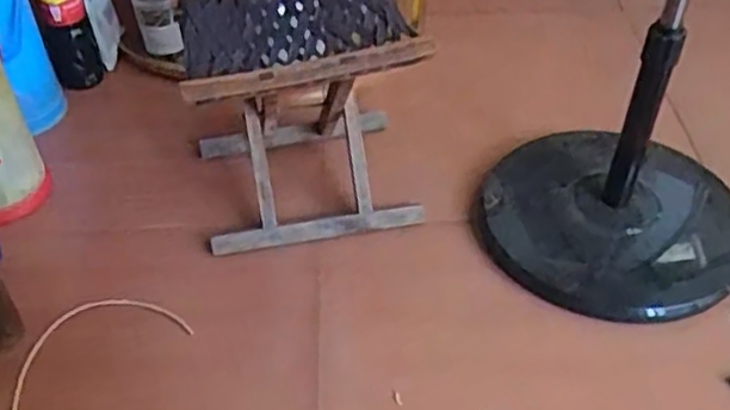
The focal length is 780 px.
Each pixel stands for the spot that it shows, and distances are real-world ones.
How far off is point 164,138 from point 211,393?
18.28 inches

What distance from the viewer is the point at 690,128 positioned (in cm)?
120.6

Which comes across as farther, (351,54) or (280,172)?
(280,172)

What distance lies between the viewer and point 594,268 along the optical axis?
108.4cm

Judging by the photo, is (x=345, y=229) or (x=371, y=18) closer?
(x=371, y=18)

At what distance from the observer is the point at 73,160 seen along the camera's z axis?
48.62 inches

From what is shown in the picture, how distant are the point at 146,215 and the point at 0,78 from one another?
0.290m

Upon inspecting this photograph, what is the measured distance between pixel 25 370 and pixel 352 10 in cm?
63.3

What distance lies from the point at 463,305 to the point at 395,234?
0.155m

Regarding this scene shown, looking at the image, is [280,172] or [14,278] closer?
[14,278]

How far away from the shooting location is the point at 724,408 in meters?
0.936

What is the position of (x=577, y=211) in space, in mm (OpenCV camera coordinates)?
(297, 9, 1122)

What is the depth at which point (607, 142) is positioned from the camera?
3.987 feet

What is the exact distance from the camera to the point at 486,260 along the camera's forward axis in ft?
3.647

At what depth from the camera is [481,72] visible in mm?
1483

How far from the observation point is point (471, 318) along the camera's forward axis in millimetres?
1035

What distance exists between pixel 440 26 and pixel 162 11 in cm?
52.1

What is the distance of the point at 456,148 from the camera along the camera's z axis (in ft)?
4.749

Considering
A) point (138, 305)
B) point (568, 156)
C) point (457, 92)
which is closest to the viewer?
point (138, 305)

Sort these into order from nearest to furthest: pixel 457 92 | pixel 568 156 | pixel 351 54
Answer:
pixel 351 54, pixel 568 156, pixel 457 92

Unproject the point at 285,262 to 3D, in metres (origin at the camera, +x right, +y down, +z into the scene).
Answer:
(-0.113, 0.082, 1.103)

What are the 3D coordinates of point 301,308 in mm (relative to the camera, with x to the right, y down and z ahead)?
(-87, 139, 1047)

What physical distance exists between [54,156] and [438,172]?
665 millimetres
